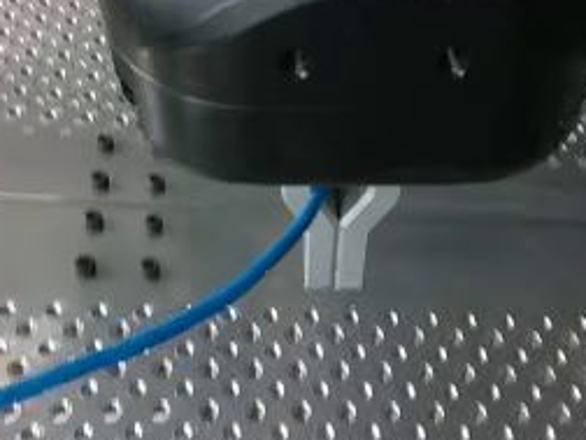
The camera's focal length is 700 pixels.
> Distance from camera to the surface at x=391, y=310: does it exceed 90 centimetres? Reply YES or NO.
NO
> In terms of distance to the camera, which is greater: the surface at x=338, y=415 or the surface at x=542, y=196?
the surface at x=542, y=196
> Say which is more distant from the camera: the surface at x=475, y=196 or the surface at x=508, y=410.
the surface at x=475, y=196
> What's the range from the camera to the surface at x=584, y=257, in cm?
roughly 39.6 centimetres
